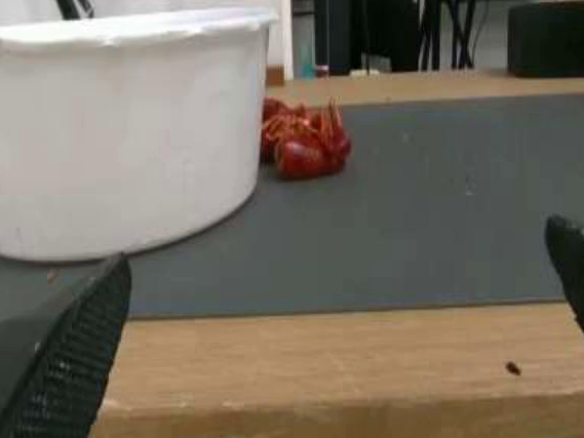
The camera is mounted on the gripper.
Point (283, 187) sits 357 mm from the camera.
Relative to the camera, point (179, 36) sits at a depth of 239 mm.
The estimated depth of point (444, 330) from the camera is 201 mm.
Comparing point (434, 367) with point (128, 133), the nearer to the camera is point (434, 367).
The estimated depth of point (383, 151) from the camera is 420 mm.
Looking through the camera, point (256, 417) is about 174 mm away.
The 3D distance between point (444, 330) and point (256, 417) comes to 81 mm.
The distance from point (434, 367) to point (179, 36) is 161 mm.
